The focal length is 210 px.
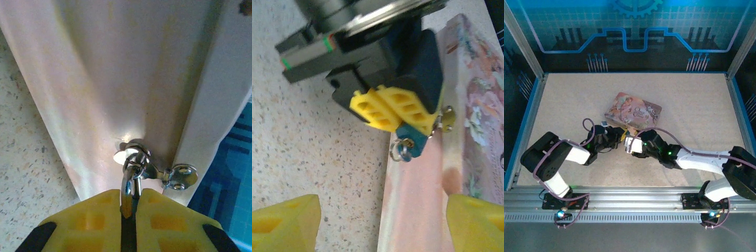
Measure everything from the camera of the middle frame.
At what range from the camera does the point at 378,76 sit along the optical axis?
0.331 feet

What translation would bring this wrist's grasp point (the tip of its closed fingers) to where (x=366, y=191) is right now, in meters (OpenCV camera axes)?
(-0.013, 0.028, 0.106)

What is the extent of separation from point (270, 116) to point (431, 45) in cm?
13.5

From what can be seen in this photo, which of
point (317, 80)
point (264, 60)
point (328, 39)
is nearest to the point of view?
point (328, 39)

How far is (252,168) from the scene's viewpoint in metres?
0.152

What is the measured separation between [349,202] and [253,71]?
0.139 m

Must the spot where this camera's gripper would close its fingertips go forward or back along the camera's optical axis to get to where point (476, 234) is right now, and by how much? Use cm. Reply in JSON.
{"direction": "back", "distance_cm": 2.7}

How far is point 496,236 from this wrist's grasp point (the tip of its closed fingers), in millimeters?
47

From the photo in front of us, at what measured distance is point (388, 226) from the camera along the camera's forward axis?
0.589 ft

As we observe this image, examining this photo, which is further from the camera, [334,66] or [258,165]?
[258,165]

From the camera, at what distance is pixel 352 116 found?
0.213 m

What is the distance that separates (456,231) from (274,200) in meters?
0.132

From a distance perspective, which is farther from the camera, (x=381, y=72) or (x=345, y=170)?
(x=345, y=170)

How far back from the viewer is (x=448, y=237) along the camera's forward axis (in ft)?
0.430

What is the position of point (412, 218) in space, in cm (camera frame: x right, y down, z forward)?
(2.7, 7.3, 15.9)

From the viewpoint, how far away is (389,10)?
0.081m

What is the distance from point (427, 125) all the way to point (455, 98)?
4.5 cm

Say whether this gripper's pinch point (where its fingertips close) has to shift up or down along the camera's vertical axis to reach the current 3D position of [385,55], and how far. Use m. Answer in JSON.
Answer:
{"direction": "up", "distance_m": 0.066}

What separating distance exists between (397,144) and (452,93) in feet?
0.231

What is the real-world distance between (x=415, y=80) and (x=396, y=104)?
2.4cm

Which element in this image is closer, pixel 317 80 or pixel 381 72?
pixel 381 72

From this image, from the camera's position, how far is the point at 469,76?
0.181 m

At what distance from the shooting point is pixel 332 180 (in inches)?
7.22

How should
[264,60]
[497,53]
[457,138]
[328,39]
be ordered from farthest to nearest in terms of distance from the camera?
[497,53], [264,60], [457,138], [328,39]

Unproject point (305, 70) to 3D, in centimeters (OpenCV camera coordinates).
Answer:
(-3.9, -3.0, 11.1)

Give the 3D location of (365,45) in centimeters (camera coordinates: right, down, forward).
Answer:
(-0.6, -3.6, 9.1)

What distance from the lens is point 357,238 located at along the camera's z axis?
181mm
